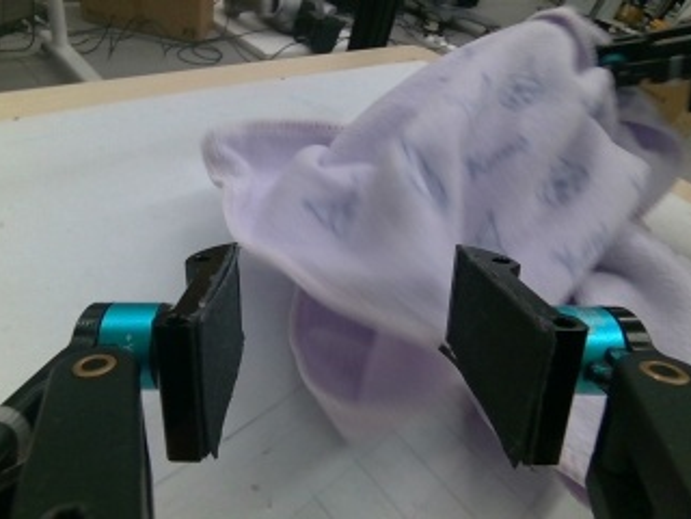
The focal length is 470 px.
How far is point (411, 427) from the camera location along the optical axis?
7.01 inches

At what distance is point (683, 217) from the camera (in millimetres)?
375

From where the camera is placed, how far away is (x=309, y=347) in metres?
0.185

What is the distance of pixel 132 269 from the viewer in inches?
7.72

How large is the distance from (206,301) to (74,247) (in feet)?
0.508

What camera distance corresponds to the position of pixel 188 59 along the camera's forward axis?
190.4 cm

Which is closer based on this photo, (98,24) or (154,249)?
(154,249)

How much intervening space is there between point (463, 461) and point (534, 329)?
0.384 ft

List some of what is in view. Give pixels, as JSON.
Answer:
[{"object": "towel", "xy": [448, 184]}]

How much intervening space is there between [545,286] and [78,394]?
0.171 meters

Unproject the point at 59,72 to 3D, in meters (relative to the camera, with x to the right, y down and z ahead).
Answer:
(-1.018, -0.666, 1.568)

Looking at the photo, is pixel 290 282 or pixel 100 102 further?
pixel 100 102

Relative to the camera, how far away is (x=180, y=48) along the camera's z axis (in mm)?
1966

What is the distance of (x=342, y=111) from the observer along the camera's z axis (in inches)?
14.34

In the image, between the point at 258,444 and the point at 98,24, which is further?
the point at 98,24

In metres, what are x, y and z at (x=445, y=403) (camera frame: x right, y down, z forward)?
(0.039, 0.057, 0.191)

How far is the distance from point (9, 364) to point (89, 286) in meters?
0.043

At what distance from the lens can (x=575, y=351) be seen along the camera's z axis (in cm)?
7.3
